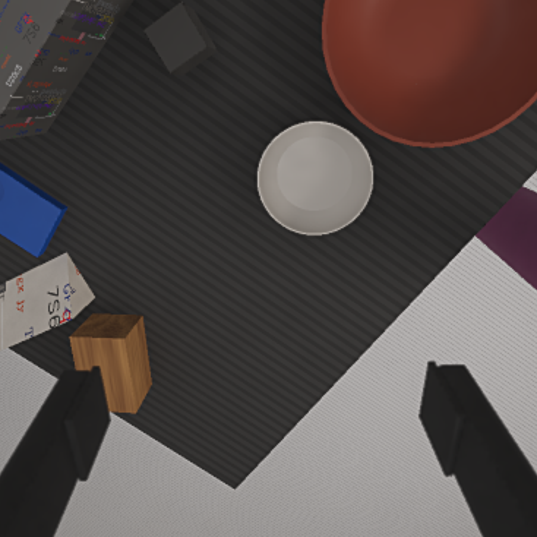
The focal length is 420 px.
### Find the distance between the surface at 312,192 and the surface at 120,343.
210 millimetres

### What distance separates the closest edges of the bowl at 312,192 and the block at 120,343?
169 millimetres

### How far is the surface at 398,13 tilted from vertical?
90°

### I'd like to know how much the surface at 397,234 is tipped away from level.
0°

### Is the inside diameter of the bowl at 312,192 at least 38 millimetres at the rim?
yep

